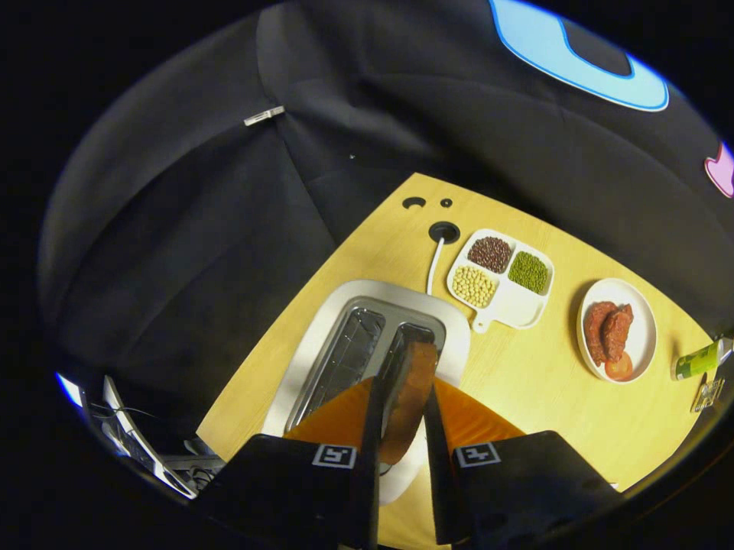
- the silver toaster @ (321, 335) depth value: 7.1 inches
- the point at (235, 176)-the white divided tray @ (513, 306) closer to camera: the white divided tray @ (513, 306)
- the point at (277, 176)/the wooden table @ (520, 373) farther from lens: the point at (277, 176)
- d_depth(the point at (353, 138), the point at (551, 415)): 14.4 inches
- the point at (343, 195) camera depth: 30.0 inches
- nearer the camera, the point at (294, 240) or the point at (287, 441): the point at (287, 441)
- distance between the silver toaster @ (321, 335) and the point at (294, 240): 26.7 inches
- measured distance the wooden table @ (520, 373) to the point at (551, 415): 3.6 inches
